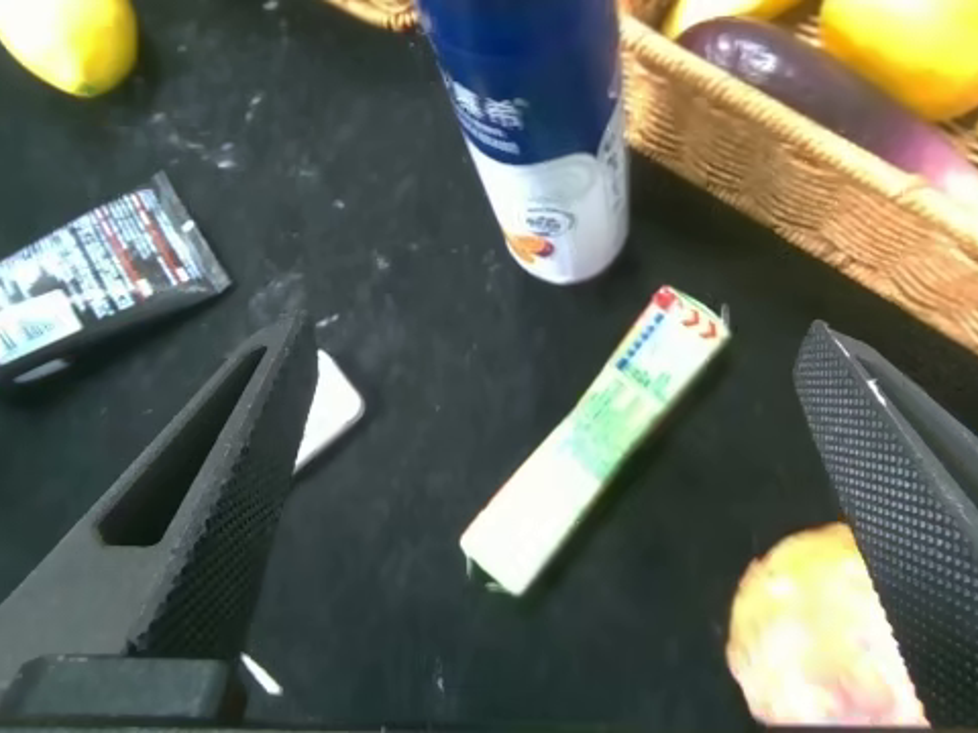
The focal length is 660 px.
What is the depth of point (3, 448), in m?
0.308
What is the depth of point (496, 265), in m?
0.286
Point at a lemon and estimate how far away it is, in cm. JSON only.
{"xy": [70, 37], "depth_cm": 30.0}
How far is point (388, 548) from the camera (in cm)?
26.8
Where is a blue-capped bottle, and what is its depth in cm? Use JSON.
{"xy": [526, 51], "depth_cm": 14.2}
